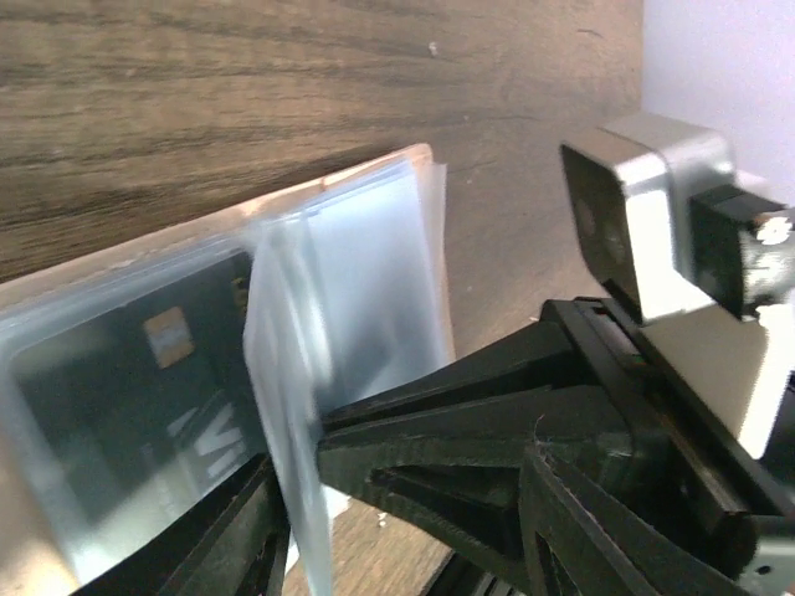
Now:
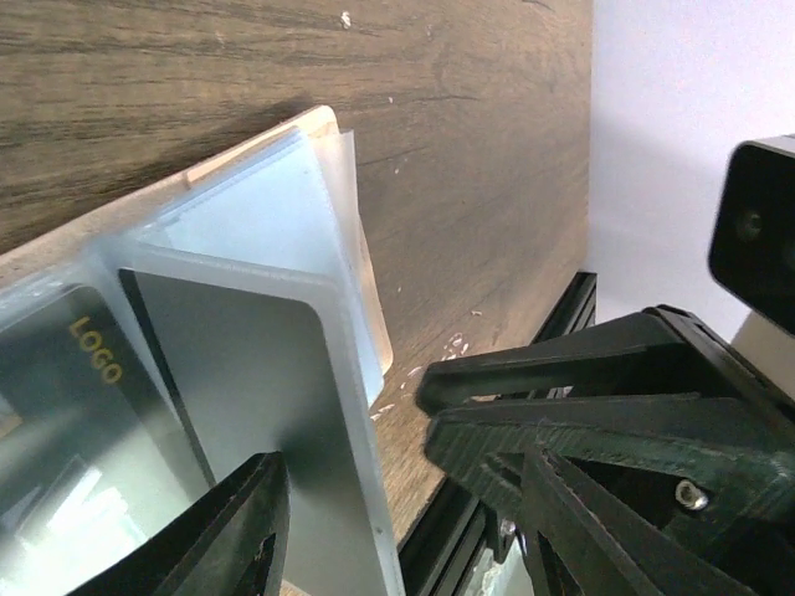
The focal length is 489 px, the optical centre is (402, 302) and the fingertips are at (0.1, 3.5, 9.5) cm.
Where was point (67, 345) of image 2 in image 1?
[228, 295]
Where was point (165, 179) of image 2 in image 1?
[308, 182]
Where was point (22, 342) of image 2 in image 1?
[203, 286]
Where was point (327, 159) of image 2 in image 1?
[424, 184]
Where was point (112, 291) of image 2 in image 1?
[264, 258]
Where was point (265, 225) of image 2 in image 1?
[375, 225]
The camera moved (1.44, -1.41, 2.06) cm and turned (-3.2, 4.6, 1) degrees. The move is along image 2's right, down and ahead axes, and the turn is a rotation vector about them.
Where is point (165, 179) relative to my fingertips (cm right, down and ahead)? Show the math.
Match in image 1: (308, 182)
Lens distortion: small
With the camera's turn undone = (308, 182) rotated by (3.2, -4.6, -1) degrees = (262, 152)
Shift in x = 262 - 165 = 97 px
Pixels from centre = 262 - 402 = -140 px
Depth = (focal length * move right - pixels from centre * move ahead) / shift = (489 * 1.44 - (-140) * 2.06) / 97 = (704.16 - (-288.4)) / 97 = 992.56 / 97 = 10.2 cm
Right of the camera = (x - centre x) * depth / focal length = (165 - 402) * 10.2 / 489 = -4.9 cm
Down from the camera = (y - centre y) * depth / focal length = (179 - 302) * 10.2 / 489 = -2.6 cm
Offset = (right, down, depth) - fingertips = (-4.9, -2.6, 10.2) - (0.1, 3.5, 9.5) = (-5.0, -6.1, 0.7) cm
If I closed now, would that point be between the fingertips? no
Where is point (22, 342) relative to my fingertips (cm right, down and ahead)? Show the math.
Match in image 1: (203, 286)
Lens distortion: small
With the camera's turn undone = (203, 286) rotated by (3.2, -4.6, -1) degrees = (154, 261)
Shift in x = 154 - 22 = 132 px
Pixels from centre = 154 - 402 = -248 px
Depth = (focal length * move right - pixels from centre * move ahead) / shift = (489 * 1.44 - (-248) * 2.06) / 132 = (704.16 - (-510.88)) / 132 = 1215.04 / 132 = 9.2 cm
Right of the camera = (x - centre x) * depth / focal length = (22 - 402) * 9.2 / 489 = -7.1 cm
Down from the camera = (y - centre y) * depth / focal length = (342 - 302) * 9.2 / 489 = 0.8 cm
Offset = (right, down, depth) - fingertips = (-7.1, 0.8, 9.2) - (0.1, 3.5, 9.5) = (-7.2, -2.7, -0.3) cm
If I closed now, would that point be between the fingertips? no
